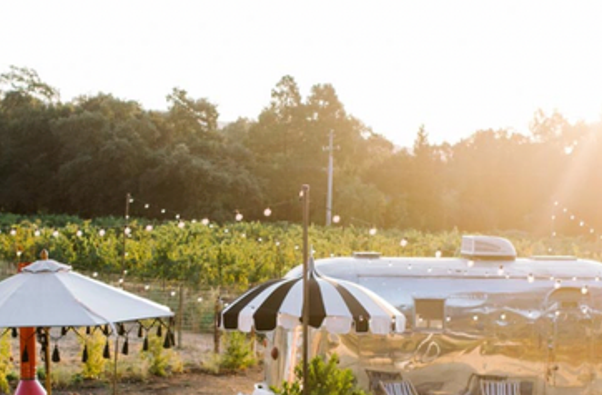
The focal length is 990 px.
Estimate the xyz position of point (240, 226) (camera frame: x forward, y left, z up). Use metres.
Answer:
(41.01, 2.50, -1.22)

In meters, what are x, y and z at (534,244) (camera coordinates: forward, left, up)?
(37.44, -8.95, -1.81)

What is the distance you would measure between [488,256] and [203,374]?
6402mm

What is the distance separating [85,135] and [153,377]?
35586 millimetres

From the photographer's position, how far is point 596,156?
6573 centimetres

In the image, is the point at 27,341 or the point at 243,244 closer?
the point at 27,341

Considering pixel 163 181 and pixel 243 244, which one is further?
pixel 163 181

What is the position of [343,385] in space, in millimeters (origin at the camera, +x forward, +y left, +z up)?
(5995, -261, -1159)

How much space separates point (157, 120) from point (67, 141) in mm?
5035

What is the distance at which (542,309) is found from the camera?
1380 centimetres

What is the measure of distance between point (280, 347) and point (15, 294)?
5.00 metres

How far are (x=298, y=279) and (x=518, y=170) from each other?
54611mm

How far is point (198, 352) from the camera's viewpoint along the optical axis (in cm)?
2007

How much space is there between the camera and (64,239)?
29.0 meters

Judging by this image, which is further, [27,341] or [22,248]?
[22,248]

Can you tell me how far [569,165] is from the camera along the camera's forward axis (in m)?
64.1

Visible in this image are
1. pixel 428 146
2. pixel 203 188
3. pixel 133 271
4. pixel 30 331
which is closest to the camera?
pixel 30 331

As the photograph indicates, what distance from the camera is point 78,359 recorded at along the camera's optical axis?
60.2 feet

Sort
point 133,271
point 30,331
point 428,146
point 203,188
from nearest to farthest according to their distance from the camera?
1. point 30,331
2. point 133,271
3. point 203,188
4. point 428,146

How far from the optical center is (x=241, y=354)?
61.3 feet

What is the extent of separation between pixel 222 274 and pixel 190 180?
26580 millimetres

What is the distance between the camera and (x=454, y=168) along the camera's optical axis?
63170mm

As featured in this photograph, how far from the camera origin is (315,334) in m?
13.1
